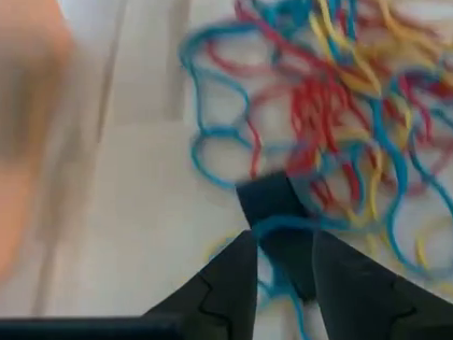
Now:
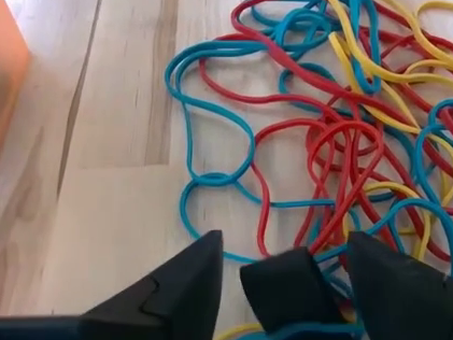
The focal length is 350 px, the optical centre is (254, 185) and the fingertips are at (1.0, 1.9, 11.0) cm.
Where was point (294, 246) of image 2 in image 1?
[277, 170]
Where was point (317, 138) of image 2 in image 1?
[300, 100]
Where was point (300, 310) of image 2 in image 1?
[278, 210]
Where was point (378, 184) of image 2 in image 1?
[344, 132]
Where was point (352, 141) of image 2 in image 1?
[326, 101]
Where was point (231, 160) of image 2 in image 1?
[232, 117]
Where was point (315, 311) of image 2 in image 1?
[289, 211]
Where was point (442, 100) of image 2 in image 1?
[404, 69]
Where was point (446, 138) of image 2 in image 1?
[403, 97]
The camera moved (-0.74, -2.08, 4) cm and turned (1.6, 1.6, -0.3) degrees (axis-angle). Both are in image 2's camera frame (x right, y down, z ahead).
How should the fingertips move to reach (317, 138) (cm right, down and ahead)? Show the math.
Same point in image 1: (300, 100)
Lens distortion: small
Without the rotation = (300, 100) rotated by (-1.6, -1.6, 0.3) degrees = (290, 111)
Disparity in x = 290 - 317 = -27 px
Pixels from centre = 290 - 254 = 36 px
Depth = (focal length * move right - pixels from centre * move ahead) / disparity = (350 * (-0.74) - 36 * 4) / (-27) = (-259 - 144) / (-27) = -403 / (-27) = 14.9 cm
Right of the camera = (x - centre x) * depth / focal length = (317 - 254) * 14.9 / 350 = 2.7 cm
Down from the camera = (y - centre y) * depth / focal length = (138 - 185) * 14.9 / 350 = -2.0 cm
From the fingertips = (right, down, depth) - fingertips = (2.7, -2.0, 14.9) - (1.0, 1.9, 11.0) = (1.7, -3.9, 3.9) cm
Between the fingers? no
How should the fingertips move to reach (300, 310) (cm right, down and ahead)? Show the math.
Same point in image 1: (278, 210)
Lens distortion: small
Without the rotation = (278, 210) rotated by (-1.6, -1.6, 0.3) degrees = (268, 220)
Disparity in y = 220 - 310 = -90 px
Pixels from centre = 220 - 185 = 35 px
Depth = (focal length * move down - pixels from centre * move ahead) / disparity = (350 * (-2.08) - 35 * 4) / (-90) = (-728 - 140) / (-90) = -868 / (-90) = 9.6 cm
Right of the camera = (x - centre x) * depth / focal length = (300 - 254) * 9.6 / 350 = 1.3 cm
Down from the camera = (y - centre y) * depth / focal length = (310 - 185) * 9.6 / 350 = 3.4 cm
From the fingertips = (right, down, depth) - fingertips = (1.3, 3.4, 9.6) - (1.0, 1.9, 11.0) = (0.3, 1.5, -1.4) cm
Between the fingers? maybe
